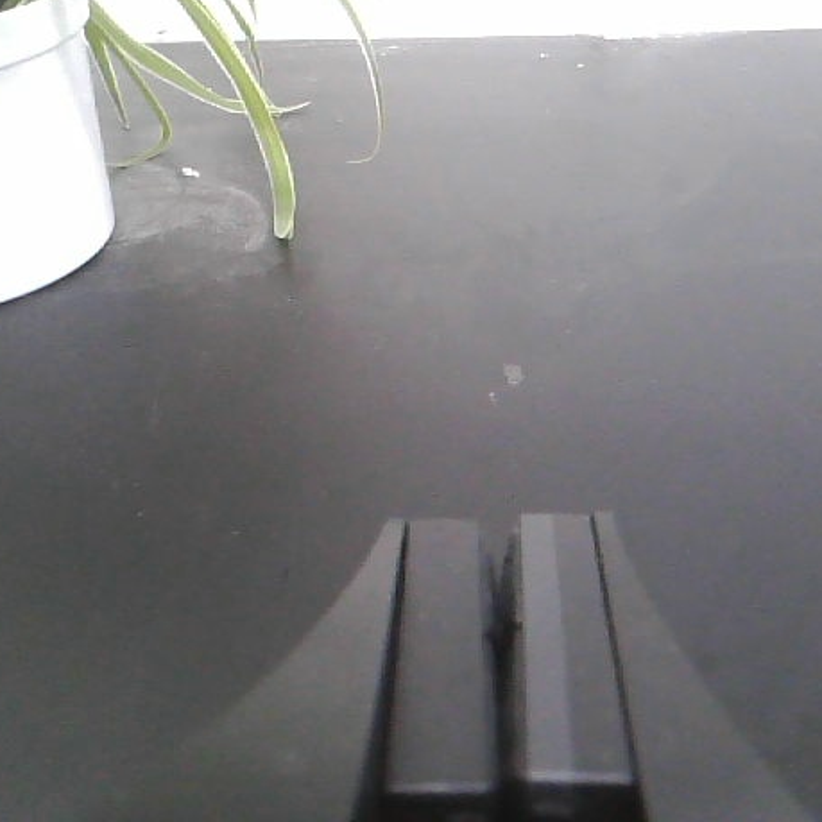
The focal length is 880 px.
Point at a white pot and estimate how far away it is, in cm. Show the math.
Location: (29, 214)
Opposite edges: (29, 4), (29, 291)
Apparent size = 291 - 4 = 287 px
True size ≈ 13.0 cm
Depth = focal length × true size / apparent size = 880 × 13.0 / 287 = 39.9 cm
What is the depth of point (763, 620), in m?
0.263
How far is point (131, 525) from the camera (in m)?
0.301
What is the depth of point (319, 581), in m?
0.279
